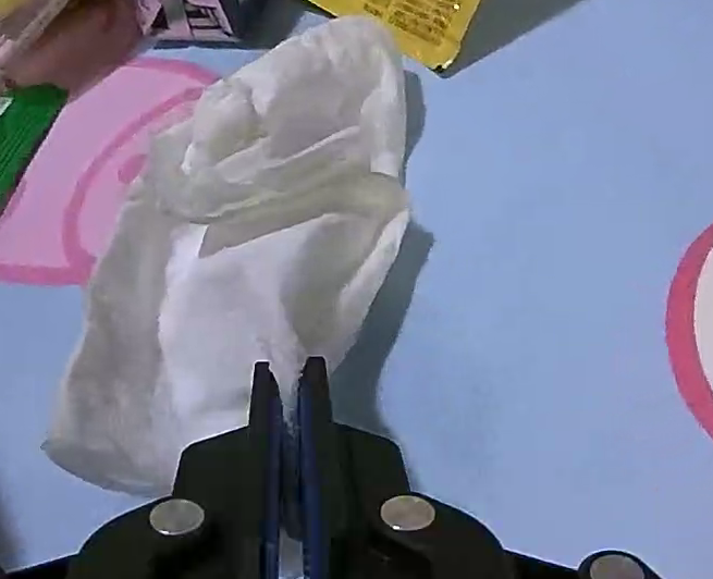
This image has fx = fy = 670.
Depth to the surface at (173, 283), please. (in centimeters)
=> Approximately 13.5 centimeters.
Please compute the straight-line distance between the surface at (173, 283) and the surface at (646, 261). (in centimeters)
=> Approximately 10.4 centimeters.
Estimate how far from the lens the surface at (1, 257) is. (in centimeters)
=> Approximately 19.4 centimeters.
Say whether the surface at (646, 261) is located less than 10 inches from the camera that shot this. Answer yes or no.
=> Yes.
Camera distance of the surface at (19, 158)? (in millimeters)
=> Approximately 212 millimeters.
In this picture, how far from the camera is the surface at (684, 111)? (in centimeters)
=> Approximately 15.9 centimeters.
